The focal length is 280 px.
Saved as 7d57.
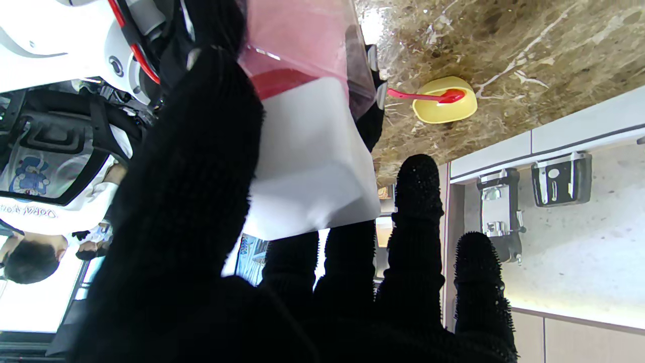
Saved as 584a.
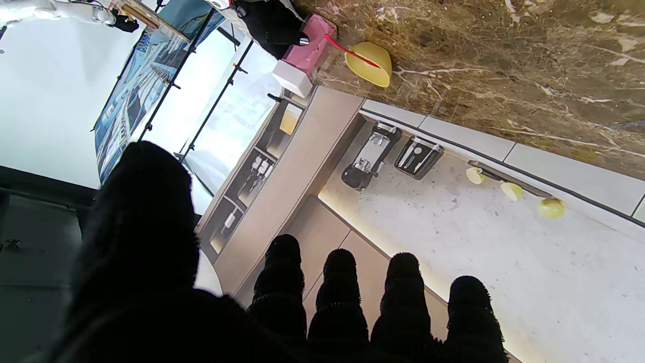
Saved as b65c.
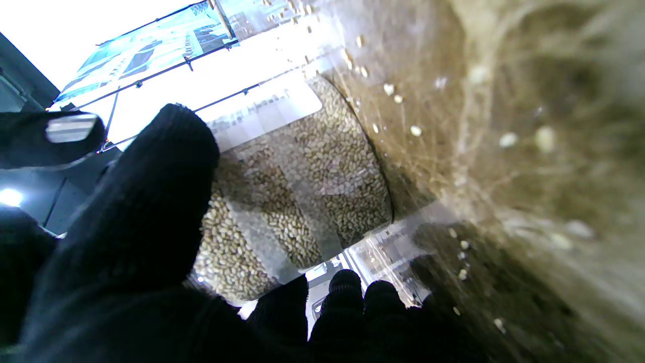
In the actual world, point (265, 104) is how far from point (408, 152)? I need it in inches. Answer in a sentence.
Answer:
Point (408, 152) lies at a distance from point (265, 104) of about 2.4 inches.
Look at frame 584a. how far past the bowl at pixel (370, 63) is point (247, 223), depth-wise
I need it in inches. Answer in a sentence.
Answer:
The depth offset of point (247, 223) relative to the bowl at pixel (370, 63) is 25.0 inches.
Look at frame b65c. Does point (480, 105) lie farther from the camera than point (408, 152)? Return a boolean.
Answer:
False
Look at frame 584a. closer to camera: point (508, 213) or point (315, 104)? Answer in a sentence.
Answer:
Of point (508, 213) and point (315, 104), nearest the camera position is point (508, 213).
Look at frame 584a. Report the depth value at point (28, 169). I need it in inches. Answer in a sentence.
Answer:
Seen from the camera, point (28, 169) lies at a depth of 126.9 inches.
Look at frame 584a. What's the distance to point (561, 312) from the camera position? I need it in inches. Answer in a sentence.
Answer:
Point (561, 312) lies at roughly 19.2 inches from the camera.
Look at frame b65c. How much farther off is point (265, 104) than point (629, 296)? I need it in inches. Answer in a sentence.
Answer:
With point (629, 296) set to zero depth, point (265, 104) sits at 2.9 inches.
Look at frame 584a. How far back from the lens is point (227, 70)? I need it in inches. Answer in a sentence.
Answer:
The range from the camera to point (227, 70) is 99.1 inches.
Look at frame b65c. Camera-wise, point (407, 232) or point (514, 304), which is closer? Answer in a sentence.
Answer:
Looking at point (407, 232) and point (514, 304), the camera sits closer to point (514, 304).
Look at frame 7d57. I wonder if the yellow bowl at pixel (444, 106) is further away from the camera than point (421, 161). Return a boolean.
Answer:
True
